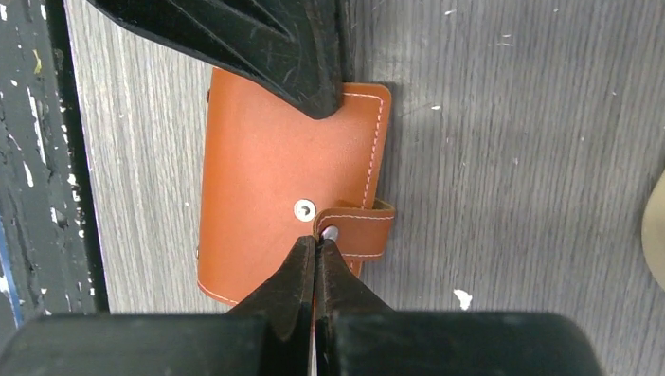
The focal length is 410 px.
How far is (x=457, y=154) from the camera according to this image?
6.44 inches

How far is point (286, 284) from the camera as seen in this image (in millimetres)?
97

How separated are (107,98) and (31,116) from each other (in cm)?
5.0

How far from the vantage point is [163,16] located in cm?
11.5

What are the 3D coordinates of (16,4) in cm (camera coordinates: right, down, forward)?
(-15.2, -8.8, 19.3)

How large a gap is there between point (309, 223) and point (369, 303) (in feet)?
0.25

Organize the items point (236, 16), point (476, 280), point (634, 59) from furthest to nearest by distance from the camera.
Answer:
point (476, 280) > point (634, 59) > point (236, 16)

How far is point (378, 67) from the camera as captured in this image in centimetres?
16.3

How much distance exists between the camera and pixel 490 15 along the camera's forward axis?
0.489ft

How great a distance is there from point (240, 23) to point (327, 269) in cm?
7.4

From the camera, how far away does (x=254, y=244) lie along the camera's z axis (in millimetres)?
166

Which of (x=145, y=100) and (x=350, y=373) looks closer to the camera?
(x=350, y=373)

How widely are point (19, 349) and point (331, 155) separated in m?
0.13

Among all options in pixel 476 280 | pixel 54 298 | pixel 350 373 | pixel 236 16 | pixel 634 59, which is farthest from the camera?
pixel 54 298

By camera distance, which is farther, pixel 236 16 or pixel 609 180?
pixel 609 180

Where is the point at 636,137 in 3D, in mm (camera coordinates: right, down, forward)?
(108, -18, 148)

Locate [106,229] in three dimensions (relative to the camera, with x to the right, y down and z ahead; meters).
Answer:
(-0.121, 0.022, 0.215)

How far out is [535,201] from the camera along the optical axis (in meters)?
0.16

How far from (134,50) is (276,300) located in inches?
6.04

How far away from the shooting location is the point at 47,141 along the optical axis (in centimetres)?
21.2

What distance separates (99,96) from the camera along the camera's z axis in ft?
0.64

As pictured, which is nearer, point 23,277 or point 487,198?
point 487,198

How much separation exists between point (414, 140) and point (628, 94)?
2.94 inches
